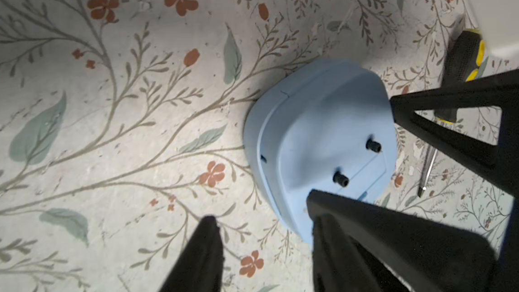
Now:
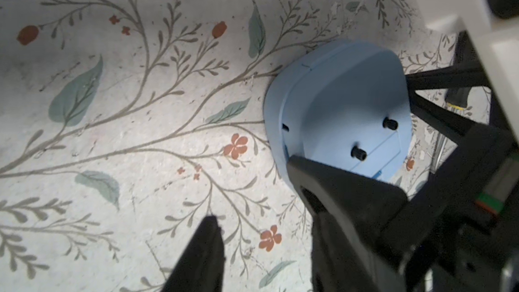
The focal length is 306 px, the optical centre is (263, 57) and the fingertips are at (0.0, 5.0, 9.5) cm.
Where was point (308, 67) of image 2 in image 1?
[287, 94]
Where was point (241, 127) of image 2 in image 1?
[217, 154]
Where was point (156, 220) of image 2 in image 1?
[129, 253]
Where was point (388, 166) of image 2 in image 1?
[375, 186]
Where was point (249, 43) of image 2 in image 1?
[225, 69]
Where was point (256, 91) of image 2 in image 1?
[233, 118]
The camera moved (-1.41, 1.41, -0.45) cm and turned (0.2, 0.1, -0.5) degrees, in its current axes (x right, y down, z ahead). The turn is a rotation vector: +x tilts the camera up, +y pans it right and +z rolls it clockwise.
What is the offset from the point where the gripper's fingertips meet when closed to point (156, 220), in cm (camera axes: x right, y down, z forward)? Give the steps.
Same point in image 1: (129, 253)
Lens distortion: small
With the camera's turn undone = (129, 253) rotated by (-0.2, -0.1, 0.5) degrees = (126, 253)
Parallax in y = 253 - 220 = 33 px
Pixels from centre = 253 - 57 = 196 px
Depth = (focal length × move down - pixels from centre × move ahead) / parallax = (306 × 1.41 - 196 × (-0.45)) / 33 = (431.46 - (-88.2)) / 33 = 519.66 / 33 = 15.7 cm
Right of the camera ≈ -5.5 cm
Down from the camera ≈ 7.8 cm
From the fingertips = (right, down, depth) - fingertips = (-5.5, 7.8, 15.7) - (0.0, 5.0, 9.5) = (-5.5, 2.8, 6.2) cm
Between the fingers? no
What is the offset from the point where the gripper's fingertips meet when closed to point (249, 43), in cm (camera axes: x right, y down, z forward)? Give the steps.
Same point in image 1: (225, 69)
Lens distortion: small, but non-square pixels can throw off triangulation
Depth by eye ≈ 17.4 cm
Right of the camera = (x - centre x) × depth / focal length = (249 - 263) × 17.4 / 306 = -0.8 cm
Down from the camera = (y - centre y) × depth / focal length = (43 - 57) × 17.4 / 306 = -0.8 cm
From the fingertips = (right, down, depth) - fingertips = (-0.8, -0.8, 17.4) - (0.0, 5.0, 9.5) = (-0.8, -5.8, 7.9) cm
Between the fingers? no
